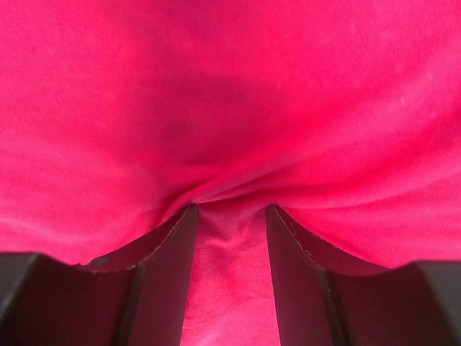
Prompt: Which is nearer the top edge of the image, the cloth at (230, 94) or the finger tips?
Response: the cloth at (230, 94)

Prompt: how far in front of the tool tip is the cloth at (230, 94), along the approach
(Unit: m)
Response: roughly 0.029 metres

